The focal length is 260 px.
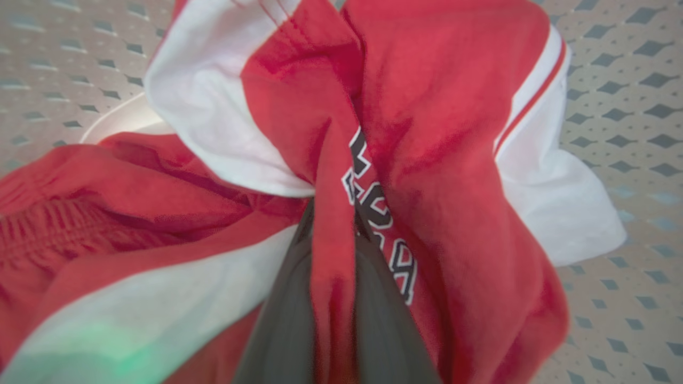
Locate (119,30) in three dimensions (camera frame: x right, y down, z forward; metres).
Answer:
(-0.078, -0.054, 0.087)

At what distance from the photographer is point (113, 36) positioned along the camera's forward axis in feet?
0.285

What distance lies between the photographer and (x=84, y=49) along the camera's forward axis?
0.088m

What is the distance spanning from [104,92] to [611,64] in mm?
210

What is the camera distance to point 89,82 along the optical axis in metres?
0.098

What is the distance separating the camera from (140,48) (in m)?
0.096

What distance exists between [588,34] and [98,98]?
0.207m

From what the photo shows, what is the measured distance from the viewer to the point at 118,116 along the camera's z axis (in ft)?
0.397

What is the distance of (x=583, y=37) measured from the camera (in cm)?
10.2

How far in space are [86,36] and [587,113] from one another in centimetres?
20.5

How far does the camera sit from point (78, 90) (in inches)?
3.86

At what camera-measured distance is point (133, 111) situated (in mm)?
123

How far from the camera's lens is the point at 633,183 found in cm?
10.7

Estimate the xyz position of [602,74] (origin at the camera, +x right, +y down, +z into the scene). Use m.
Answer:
(0.108, -0.046, 0.102)

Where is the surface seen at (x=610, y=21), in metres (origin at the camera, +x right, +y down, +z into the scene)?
(0.101, -0.062, 0.091)
